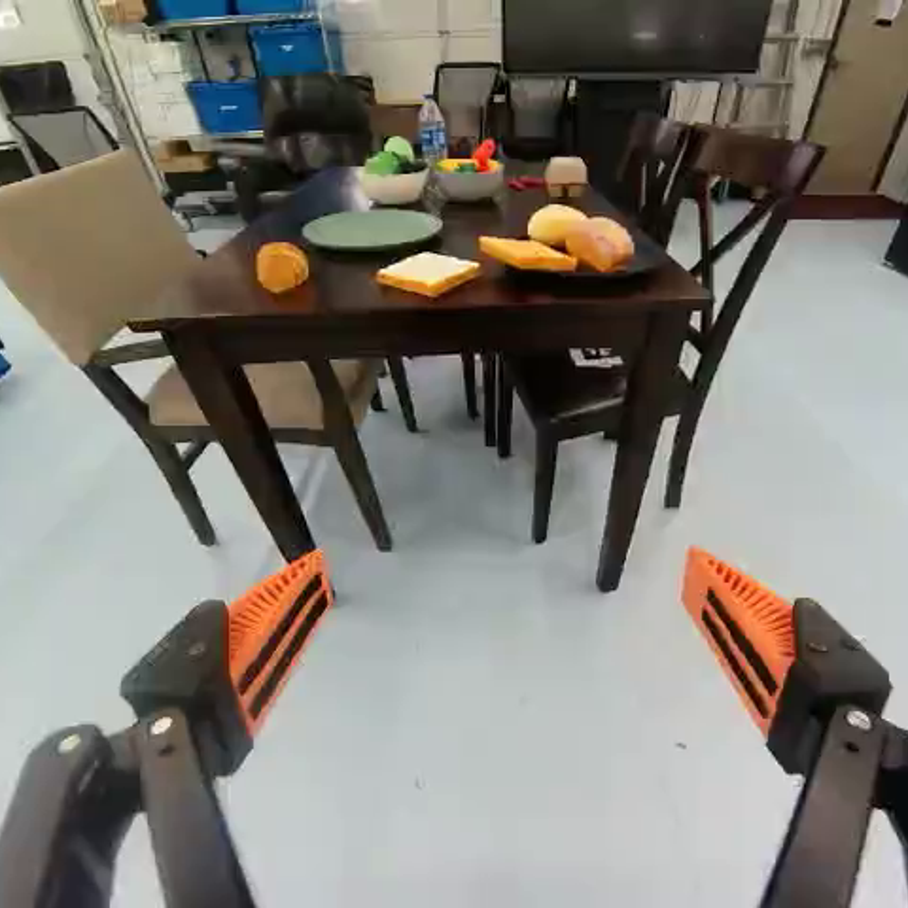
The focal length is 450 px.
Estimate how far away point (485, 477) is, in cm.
139.9
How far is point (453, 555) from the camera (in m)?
1.193
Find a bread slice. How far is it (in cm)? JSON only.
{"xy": [519, 254], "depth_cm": 65.7}
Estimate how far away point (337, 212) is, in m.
0.973
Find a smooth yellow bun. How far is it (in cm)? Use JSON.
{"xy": [598, 241], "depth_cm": 67.4}
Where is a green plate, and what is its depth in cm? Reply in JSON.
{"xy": [381, 227], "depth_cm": 84.2}
